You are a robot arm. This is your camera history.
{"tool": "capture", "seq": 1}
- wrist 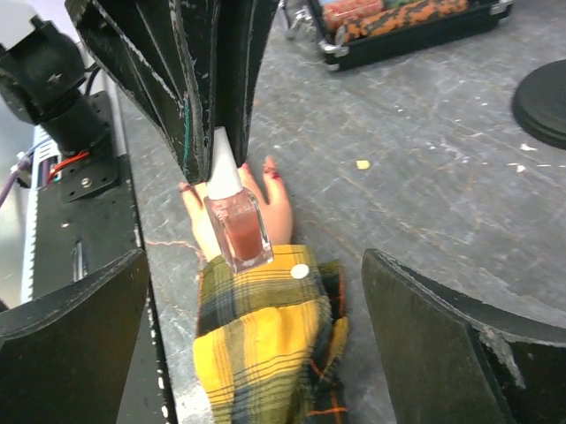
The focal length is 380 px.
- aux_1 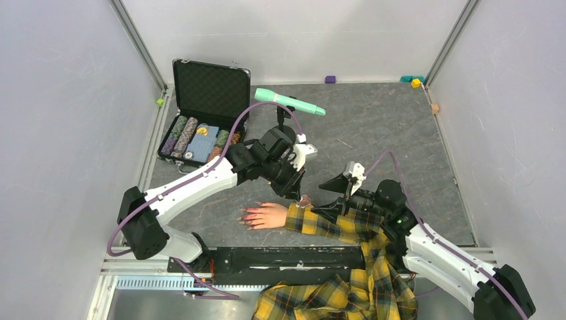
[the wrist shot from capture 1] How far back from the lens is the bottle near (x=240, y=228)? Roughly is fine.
Close to 7 inches.
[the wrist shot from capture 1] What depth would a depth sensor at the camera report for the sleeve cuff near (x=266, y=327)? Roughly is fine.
That's 9 inches.
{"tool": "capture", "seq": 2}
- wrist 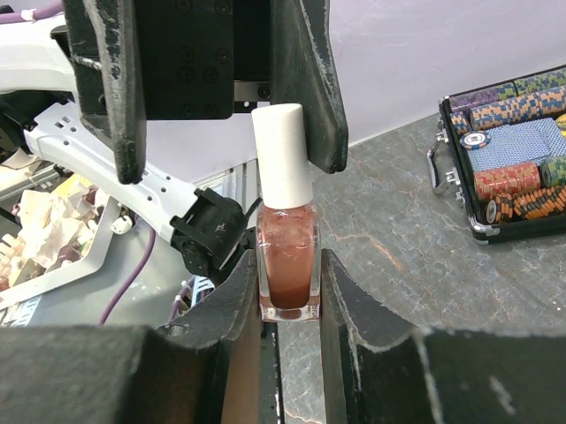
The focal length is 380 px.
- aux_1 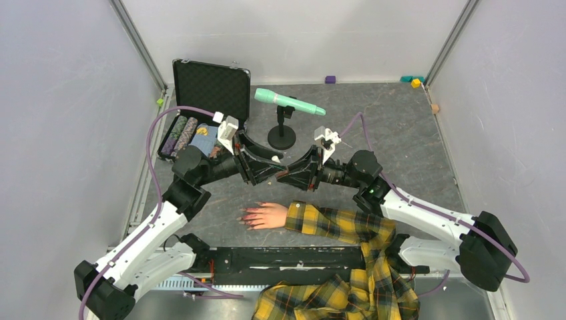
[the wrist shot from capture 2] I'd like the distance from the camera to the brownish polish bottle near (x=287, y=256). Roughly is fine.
It's 5 inches away.
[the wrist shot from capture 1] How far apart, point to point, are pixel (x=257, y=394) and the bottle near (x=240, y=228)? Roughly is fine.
Approximately 4 inches.
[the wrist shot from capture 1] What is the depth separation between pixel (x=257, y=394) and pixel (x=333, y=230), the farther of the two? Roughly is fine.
Roughly 5 inches.
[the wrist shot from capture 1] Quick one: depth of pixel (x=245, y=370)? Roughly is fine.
Looks like 9 inches.
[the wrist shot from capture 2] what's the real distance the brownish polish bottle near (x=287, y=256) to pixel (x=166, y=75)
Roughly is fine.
Straight line: 4 inches.
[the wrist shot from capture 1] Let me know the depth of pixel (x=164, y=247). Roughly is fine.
I'd estimate 14 inches.
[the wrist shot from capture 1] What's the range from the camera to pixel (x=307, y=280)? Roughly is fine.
Looks like 10 inches.
